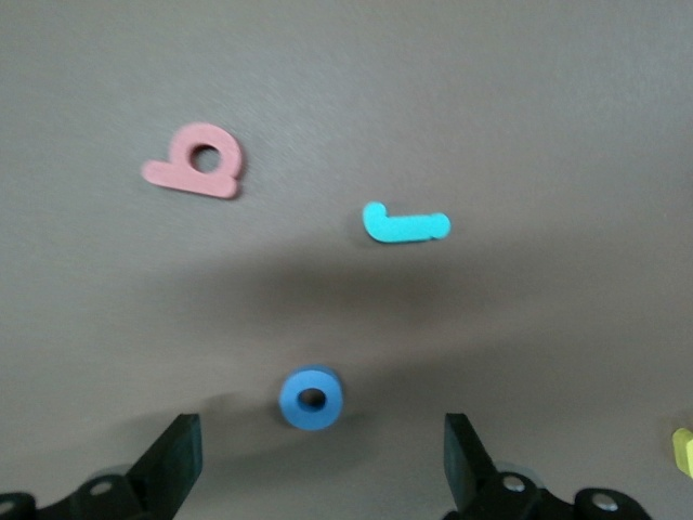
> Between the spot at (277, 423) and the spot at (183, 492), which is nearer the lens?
The spot at (183, 492).
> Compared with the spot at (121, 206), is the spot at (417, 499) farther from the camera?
Yes.
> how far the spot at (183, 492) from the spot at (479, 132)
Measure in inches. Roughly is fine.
Roughly 7 inches.
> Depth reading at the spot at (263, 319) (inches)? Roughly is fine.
Roughly 7 inches.
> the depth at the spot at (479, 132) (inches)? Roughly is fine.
Roughly 6 inches.
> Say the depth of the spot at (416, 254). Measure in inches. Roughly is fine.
Roughly 7 inches.
